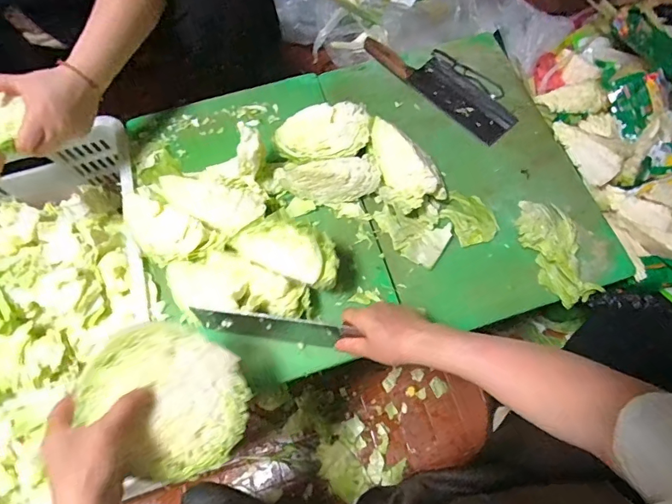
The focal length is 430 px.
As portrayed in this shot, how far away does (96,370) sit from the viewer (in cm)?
46.5

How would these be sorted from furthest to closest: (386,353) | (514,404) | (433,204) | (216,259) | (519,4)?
(519,4)
(433,204)
(216,259)
(386,353)
(514,404)

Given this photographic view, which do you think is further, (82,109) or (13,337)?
(13,337)

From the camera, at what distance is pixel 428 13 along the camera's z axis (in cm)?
98.2

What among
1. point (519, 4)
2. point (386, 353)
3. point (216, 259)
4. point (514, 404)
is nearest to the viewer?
point (514, 404)

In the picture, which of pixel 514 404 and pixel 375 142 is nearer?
pixel 514 404

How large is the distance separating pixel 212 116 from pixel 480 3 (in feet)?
2.418

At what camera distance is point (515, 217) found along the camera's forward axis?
27.13 inches

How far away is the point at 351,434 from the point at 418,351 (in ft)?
1.534

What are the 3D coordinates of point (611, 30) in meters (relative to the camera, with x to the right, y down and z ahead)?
(0.527, -0.424, 0.788)

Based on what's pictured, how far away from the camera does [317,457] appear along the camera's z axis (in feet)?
2.784

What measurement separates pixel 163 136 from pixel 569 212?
2.363 ft

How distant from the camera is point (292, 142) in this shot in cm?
71.7

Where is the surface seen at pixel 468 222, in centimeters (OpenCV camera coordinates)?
(21.3, -4.7, 67.8)

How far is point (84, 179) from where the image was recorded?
3.152 ft

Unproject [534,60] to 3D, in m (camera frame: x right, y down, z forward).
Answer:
(0.379, -0.366, 0.798)

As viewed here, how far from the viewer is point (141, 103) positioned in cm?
94.1

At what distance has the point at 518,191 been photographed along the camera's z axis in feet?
2.339

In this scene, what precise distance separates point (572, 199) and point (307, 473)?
0.695 metres

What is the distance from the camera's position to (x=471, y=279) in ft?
2.132

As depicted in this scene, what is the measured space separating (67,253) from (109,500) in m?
0.550

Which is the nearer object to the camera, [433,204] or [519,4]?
[433,204]

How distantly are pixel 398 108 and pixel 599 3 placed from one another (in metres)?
0.442
